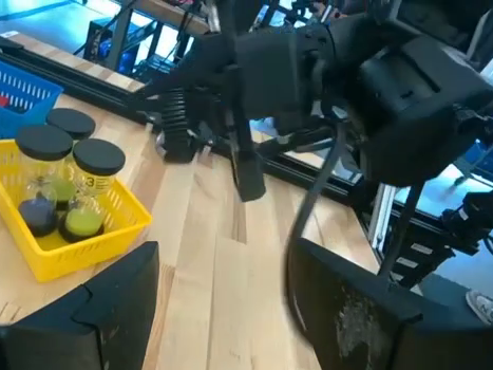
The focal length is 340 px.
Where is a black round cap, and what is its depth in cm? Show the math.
Location: (97, 153)
Edges: (72, 151), (124, 163)
Apparent span = sqrt((124 - 72)^2 + (163 - 151)^2) = 53 px
True span: about 4.5 cm
Distance from the camera = focal length * true span / apparent span = 340 * 4.5 / 53 = 28.9 cm
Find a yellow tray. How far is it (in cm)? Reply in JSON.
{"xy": [55, 258], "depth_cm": 27.4}
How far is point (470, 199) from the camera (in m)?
0.671
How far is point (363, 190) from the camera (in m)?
0.640
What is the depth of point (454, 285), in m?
2.063
